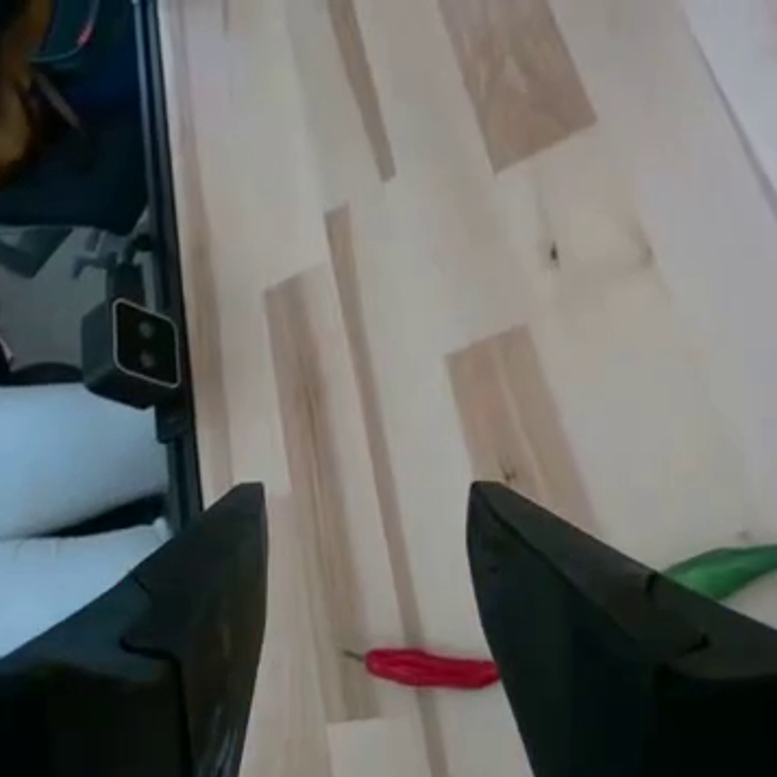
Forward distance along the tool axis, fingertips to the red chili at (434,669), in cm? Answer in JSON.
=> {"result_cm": 11.5}
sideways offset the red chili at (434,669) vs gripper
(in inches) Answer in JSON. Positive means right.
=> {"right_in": 1.5}
